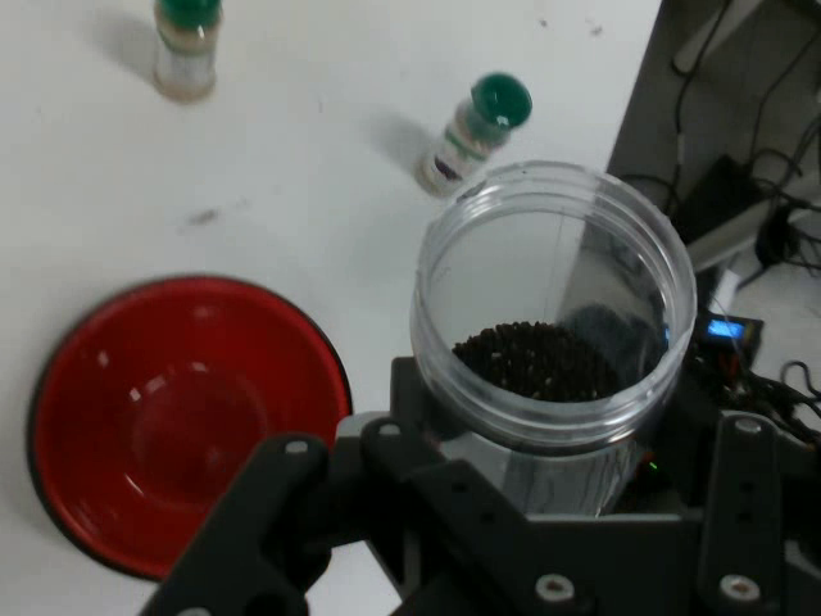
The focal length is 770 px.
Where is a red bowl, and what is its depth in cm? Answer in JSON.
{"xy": [167, 424], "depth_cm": 43.2}
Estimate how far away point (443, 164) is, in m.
0.503
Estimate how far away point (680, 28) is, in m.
1.412
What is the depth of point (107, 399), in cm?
41.1
